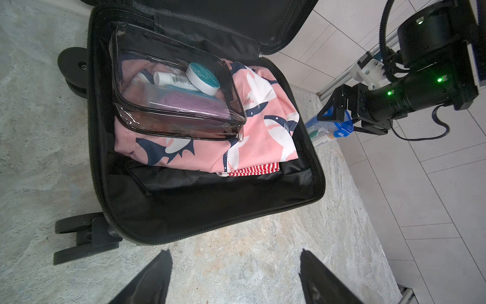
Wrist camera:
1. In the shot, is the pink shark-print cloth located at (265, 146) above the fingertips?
Yes.
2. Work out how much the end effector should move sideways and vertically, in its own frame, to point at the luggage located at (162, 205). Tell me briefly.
The gripper should go 9.9 centimeters left and 7.1 centimeters down.
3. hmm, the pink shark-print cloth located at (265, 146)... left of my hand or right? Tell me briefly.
That's right.
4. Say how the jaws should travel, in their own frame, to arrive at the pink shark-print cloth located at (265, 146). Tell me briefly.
Move 5.7 centimeters right, 2.8 centimeters down and 22.0 centimeters forward.
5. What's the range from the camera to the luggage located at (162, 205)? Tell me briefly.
Somewhere near 23.7 centimeters.
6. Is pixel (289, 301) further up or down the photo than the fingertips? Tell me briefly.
In the photo, pixel (289, 301) appears further down.
